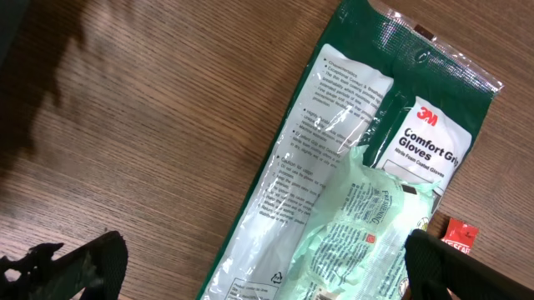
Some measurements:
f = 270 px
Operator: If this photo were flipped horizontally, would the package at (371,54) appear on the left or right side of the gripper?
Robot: left
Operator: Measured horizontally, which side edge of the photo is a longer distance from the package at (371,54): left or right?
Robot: left
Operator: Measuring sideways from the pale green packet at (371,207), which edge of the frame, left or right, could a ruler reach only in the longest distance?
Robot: left
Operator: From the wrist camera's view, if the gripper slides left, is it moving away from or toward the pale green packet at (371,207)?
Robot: away from
